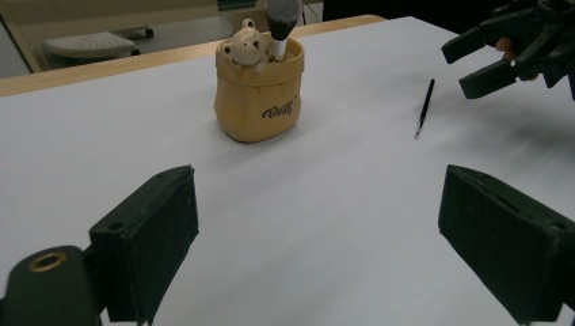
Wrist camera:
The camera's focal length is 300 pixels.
Q: Compare the pot with the fluffy brush: which one is closer to the camera? Reply in plain English.
A: The fluffy brush is closest.
Q: Width across the pot, please. Answer in cm. Reply in plain English.
A: Probably around 7.4 cm.
